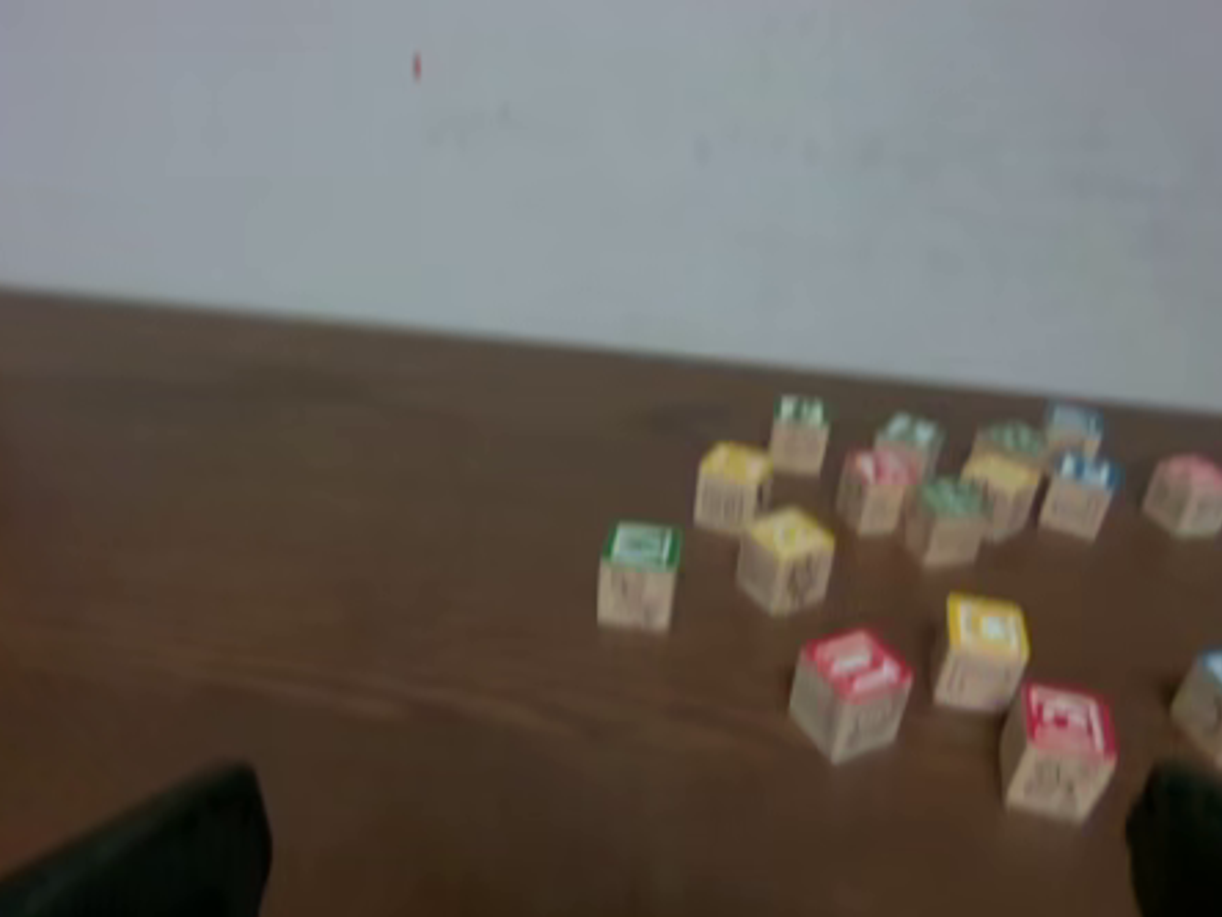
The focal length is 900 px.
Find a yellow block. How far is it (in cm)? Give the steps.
Pixel: (989, 623)
Opposite edges: (946, 619), (1027, 635)
Size in the image = sqrt((1027 - 946)^2 + (635 - 619)^2) = 83 px
Real size: about 3.1 cm
Depth = focal length * real size / size in the image = 900 * 3.1 / 83 = 33.6 cm
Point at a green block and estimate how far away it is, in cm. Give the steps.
Pixel: (639, 541)
Opposite edges: (607, 541), (678, 550)
Size in the image = sqrt((678 - 607)^2 + (550 - 541)^2) = 72 px
Real size: about 3.0 cm
Depth = focal length * real size / size in the image = 900 * 3.0 / 72 = 37.5 cm
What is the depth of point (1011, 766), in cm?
30.6
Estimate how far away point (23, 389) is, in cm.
50.3
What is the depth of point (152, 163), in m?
0.574
